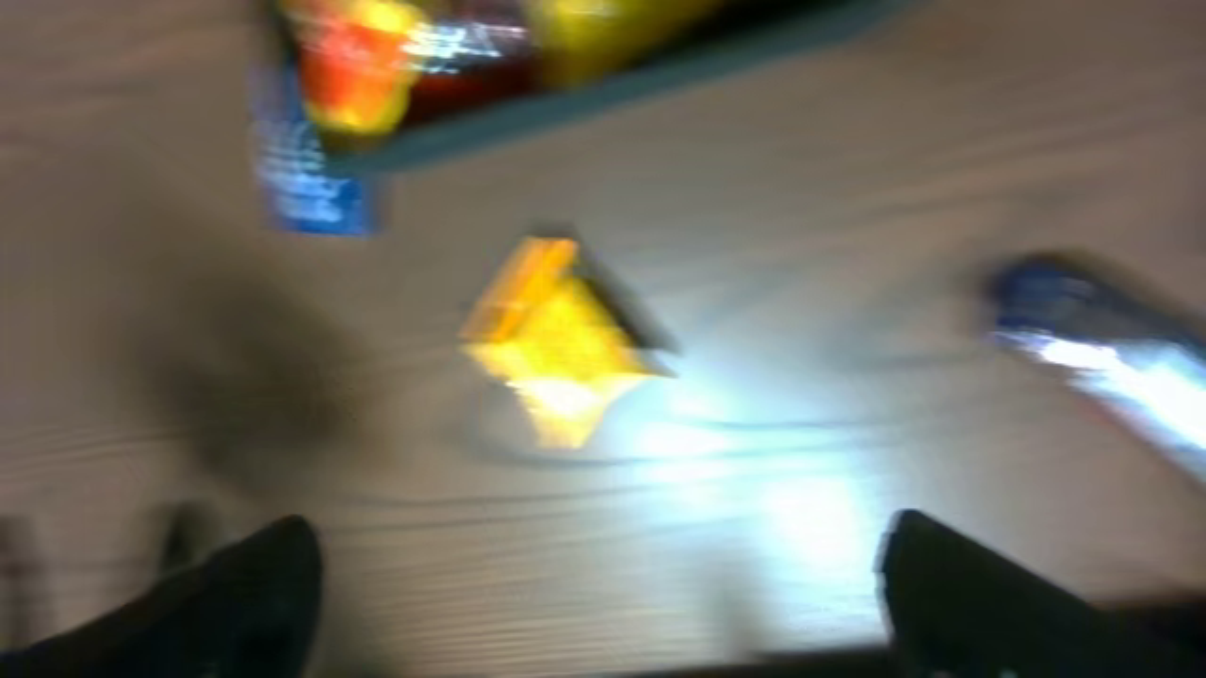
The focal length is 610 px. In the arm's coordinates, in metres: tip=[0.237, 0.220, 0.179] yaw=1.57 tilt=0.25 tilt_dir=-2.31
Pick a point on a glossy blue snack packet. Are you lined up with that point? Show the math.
Glossy blue snack packet: at (1082, 321)
Where the gripper would land: (679, 306)
Error right in the image ≈ 0.150 m
Error up in the image ≈ 0.007 m, after correcting for the viewing angle (in raw pixels, the point is below the landing spot)
Image right, in the arm's axes = (cos(yaw), sin(yaw)) = (cos(1.57), sin(1.57)) = (0.001, 1.000)
Image up, in the arm's axes = (-sin(yaw), cos(yaw)) = (-1.000, 0.001)
Move = error right * image right + error up * image up = 0.150 * (0.001, 1.000) + 0.007 * (-1.000, 0.001) = (-0.007, 0.150) m
Goal = tip + move = (0.237, 0.220) + (-0.007, 0.150) = (0.230, 0.370) m
Distance to move = sqrt((-0.007)^2 + 0.150^2) = 0.150 m
Lined up (within 0.02 m)? 0.150 >= 0.02, so no
